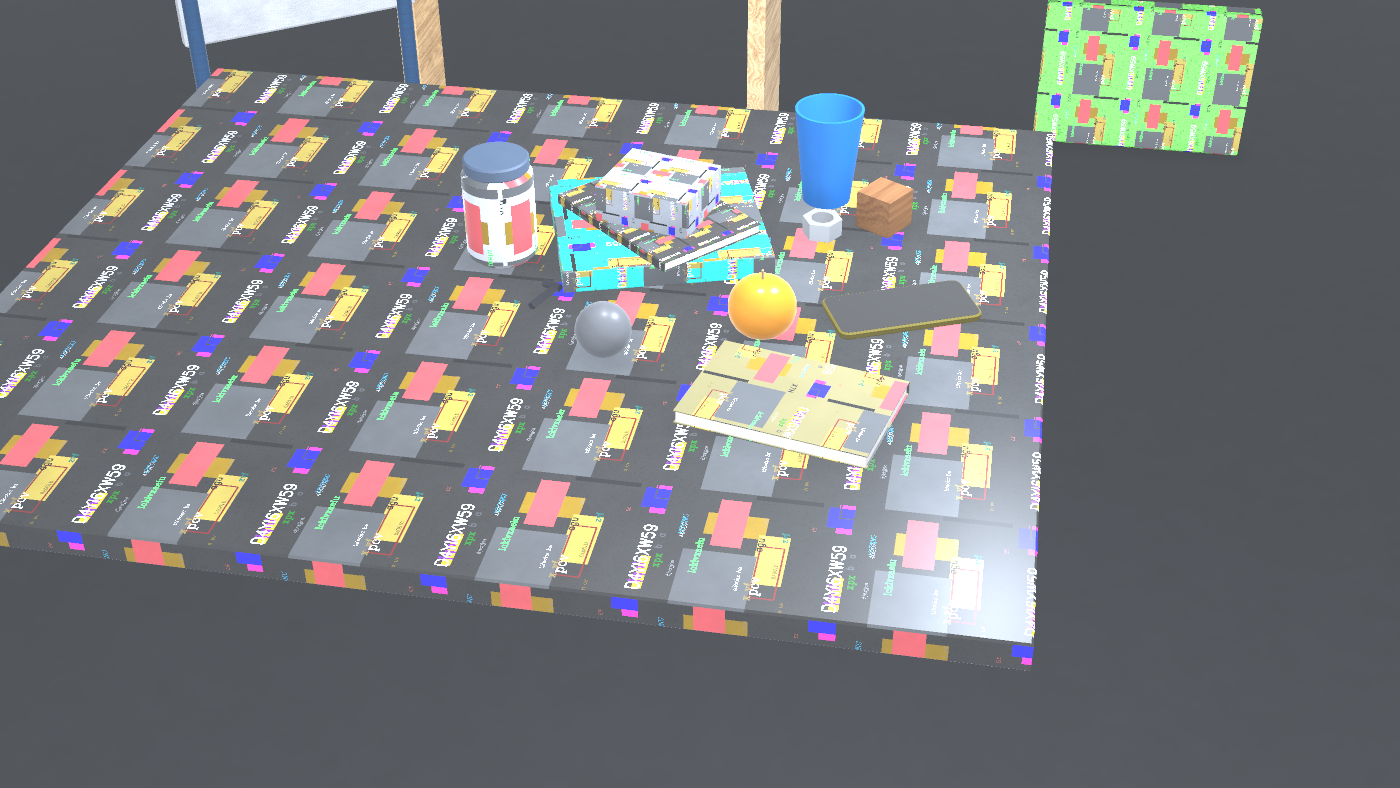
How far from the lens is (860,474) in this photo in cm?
159.9

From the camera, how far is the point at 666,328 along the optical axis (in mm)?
1801

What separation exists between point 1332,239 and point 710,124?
2.112 metres

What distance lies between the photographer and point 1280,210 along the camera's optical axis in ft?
12.831

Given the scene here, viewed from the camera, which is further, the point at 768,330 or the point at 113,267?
the point at 113,267

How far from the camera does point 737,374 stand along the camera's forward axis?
67.18 inches

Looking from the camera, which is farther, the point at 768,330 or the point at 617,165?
the point at 617,165

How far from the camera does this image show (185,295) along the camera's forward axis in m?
1.857

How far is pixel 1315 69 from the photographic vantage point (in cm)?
452.1

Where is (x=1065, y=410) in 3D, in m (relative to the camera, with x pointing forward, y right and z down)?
(3.284, 0.683, 0.031)

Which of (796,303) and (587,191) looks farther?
(587,191)

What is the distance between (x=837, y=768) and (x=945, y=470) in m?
1.060

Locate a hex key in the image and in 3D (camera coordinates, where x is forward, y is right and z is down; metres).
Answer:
[546, 293], at (1.844, -0.161, -0.105)

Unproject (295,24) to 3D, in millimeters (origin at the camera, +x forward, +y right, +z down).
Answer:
(3123, -719, -657)

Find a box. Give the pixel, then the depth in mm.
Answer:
(658, 193), 1871 mm

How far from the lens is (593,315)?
172.3 centimetres

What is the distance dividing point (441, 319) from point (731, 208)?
34.8 centimetres

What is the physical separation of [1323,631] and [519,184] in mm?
1621

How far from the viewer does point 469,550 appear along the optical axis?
59.56 inches
